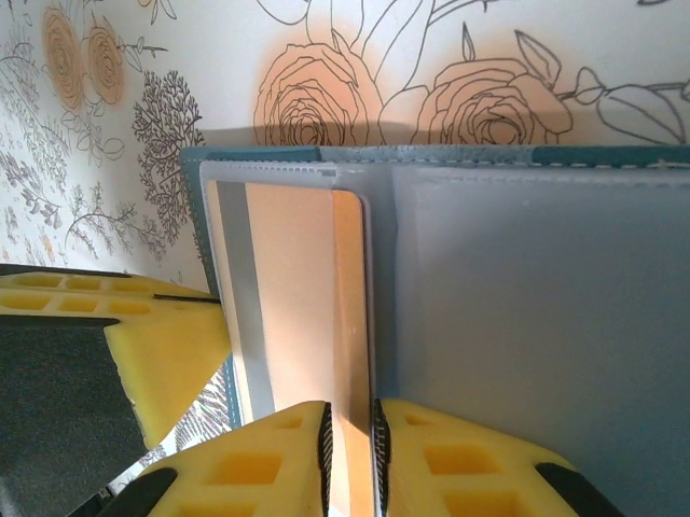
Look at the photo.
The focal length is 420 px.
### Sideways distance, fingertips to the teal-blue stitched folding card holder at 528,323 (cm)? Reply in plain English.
I'd say 2.7 centimeters right.

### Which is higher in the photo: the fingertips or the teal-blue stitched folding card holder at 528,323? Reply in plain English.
In the photo, the teal-blue stitched folding card holder at 528,323 appears higher than the fingertips.

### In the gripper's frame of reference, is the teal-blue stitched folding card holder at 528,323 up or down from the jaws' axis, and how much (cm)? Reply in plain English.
Shift 3.4 centimeters up to line up.

